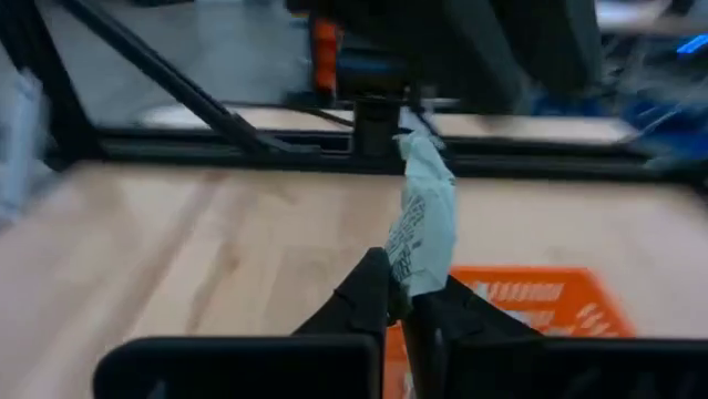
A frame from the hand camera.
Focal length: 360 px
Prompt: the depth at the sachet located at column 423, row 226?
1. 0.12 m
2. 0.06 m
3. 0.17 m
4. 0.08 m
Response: 4.

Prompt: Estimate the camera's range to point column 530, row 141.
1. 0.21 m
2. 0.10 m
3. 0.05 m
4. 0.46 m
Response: 4.

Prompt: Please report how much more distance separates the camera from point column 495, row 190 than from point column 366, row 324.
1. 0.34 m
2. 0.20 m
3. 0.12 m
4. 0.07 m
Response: 1.

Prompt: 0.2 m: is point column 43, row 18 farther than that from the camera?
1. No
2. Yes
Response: 2.

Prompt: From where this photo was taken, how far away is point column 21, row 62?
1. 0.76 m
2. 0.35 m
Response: 2.

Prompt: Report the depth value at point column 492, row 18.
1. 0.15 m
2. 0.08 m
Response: 2.

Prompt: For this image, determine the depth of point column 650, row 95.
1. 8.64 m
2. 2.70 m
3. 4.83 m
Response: 2.

